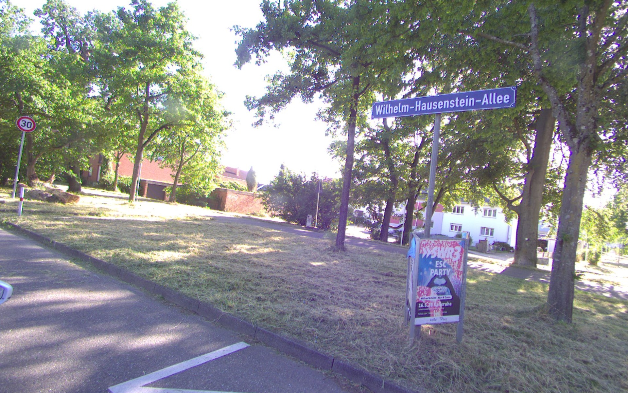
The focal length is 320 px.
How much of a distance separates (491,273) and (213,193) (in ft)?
87.6

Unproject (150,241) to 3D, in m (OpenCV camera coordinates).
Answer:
(-4.01, 0.85, 7.86)

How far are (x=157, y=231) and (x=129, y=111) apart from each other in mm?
10560

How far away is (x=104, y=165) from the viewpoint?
39424 millimetres

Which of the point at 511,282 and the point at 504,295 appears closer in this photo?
the point at 504,295

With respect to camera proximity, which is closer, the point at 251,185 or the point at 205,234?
the point at 205,234

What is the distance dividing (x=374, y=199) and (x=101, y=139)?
1712 cm

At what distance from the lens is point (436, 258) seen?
135 inches

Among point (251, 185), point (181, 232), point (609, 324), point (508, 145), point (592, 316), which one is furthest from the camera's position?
point (251, 185)

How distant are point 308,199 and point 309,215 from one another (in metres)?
3.22

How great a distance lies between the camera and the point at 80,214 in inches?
478

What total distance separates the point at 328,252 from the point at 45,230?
280 inches

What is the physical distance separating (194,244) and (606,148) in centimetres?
812

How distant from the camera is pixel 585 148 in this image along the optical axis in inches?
183

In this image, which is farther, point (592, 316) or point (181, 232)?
point (181, 232)

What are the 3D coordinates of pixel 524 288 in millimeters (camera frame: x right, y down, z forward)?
(5542, 2118, 8560)

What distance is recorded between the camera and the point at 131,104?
15914 millimetres

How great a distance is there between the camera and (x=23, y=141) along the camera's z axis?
1758 cm

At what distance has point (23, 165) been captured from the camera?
66.4 feet

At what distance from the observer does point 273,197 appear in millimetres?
22010

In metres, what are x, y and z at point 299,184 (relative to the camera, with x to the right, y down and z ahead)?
(-1.11, -1.41, 22.91)

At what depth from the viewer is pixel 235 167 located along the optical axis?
7860 cm

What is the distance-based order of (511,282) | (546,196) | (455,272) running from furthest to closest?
(546,196) → (511,282) → (455,272)
